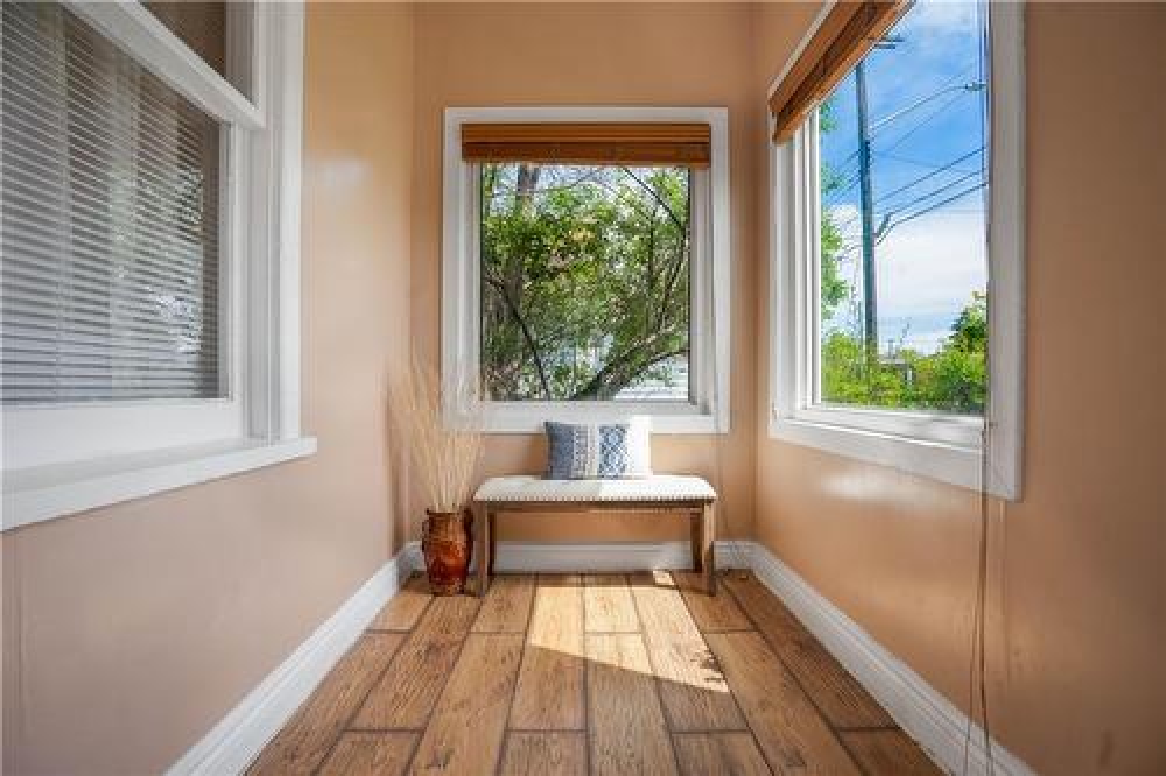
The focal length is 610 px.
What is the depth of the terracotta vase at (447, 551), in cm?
256.6
